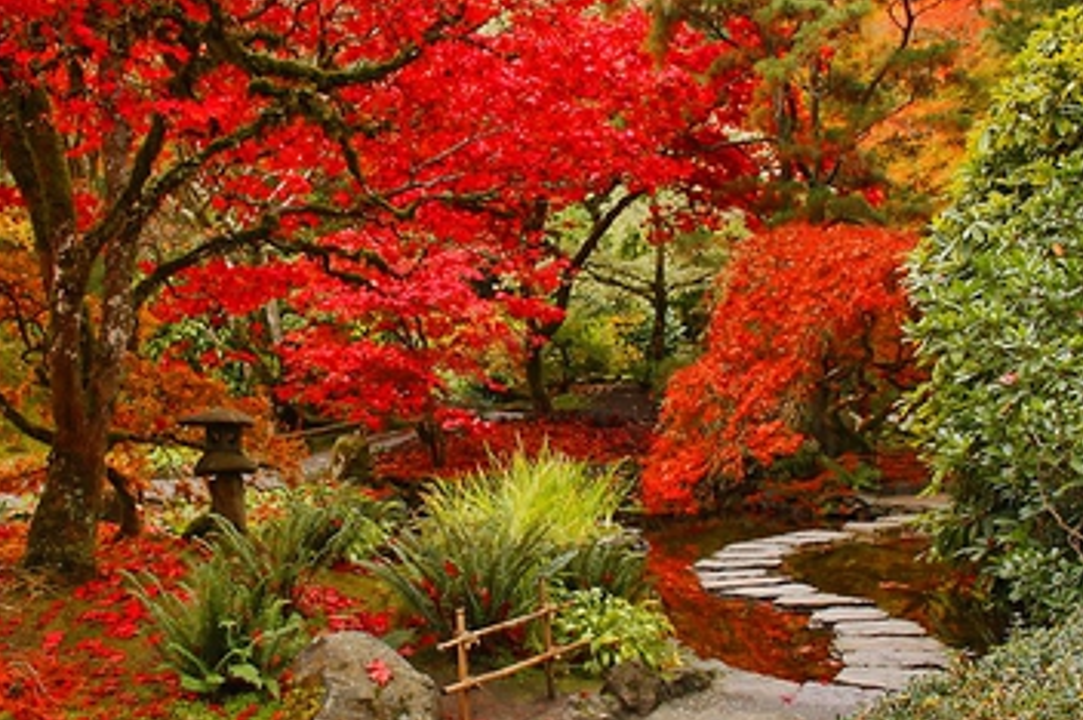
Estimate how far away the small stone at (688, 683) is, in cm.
566.8
